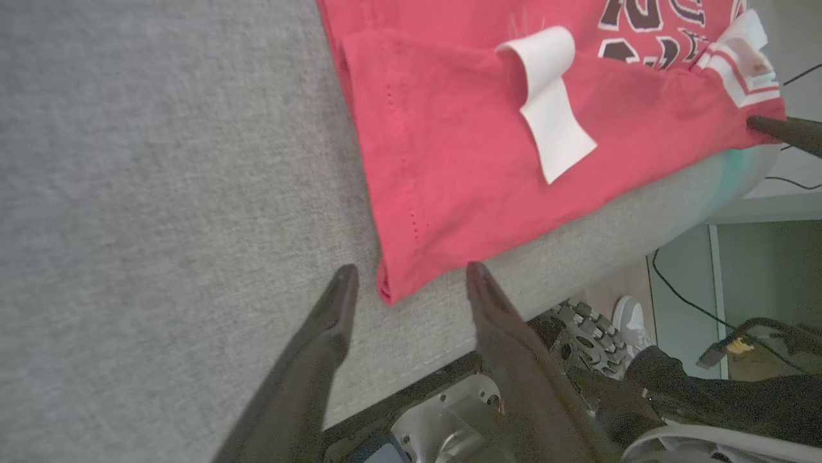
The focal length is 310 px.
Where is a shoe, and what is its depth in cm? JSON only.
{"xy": [633, 315], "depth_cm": 76.5}
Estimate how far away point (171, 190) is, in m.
0.084
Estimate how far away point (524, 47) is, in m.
0.105
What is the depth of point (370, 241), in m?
0.116
